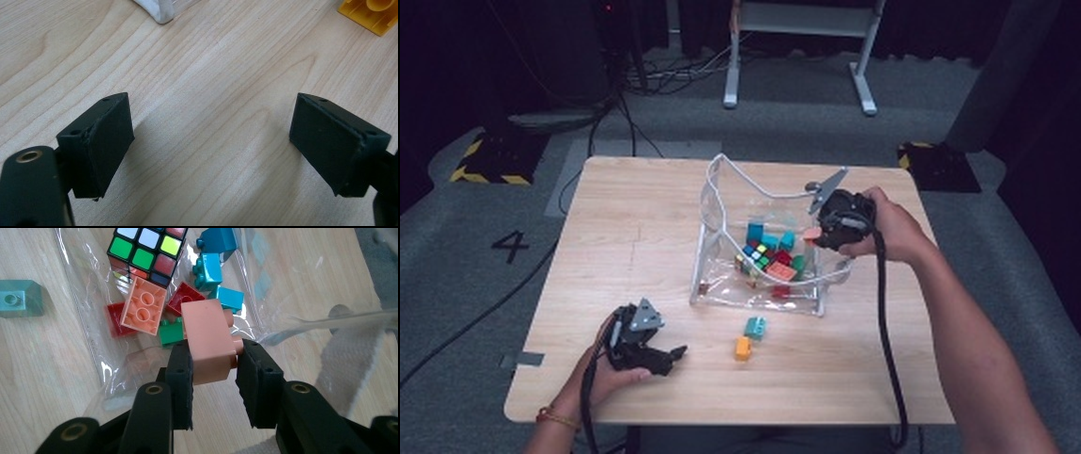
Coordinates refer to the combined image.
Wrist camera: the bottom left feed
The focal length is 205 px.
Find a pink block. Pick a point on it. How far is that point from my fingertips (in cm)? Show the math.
Where the fingertips would meet: pixel (214, 356), depth ≈ 11.2 cm
Pink block: pixel (209, 341), depth ≈ 9.4 cm
Ahead = object depth - fingertip depth = 9.4 - 11.2 = -1.8 cm
Right of the fingertips ≈ -0.4 cm
Down from the fingertips ≈ -0.8 cm
Distance = sqrt(ahead^2 + right^2 + down^2) = sqrt((-1.8)^2 + (-0.4)^2 + (-0.8)^2) = 2.0 cm
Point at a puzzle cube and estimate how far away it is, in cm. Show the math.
Position in the image: (145, 251)
Edges: (111, 242), (178, 258)
Span in the image = sqrt((178 - 111)^2 + (258 - 242)^2) = 69 px
True span ≈ 5.6 cm
Depth = focal length * true span / span in the image = 205 * 5.6 / 69 = 16.6 cm
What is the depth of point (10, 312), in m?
0.172
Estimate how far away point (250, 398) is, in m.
0.083
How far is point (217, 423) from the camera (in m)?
0.239
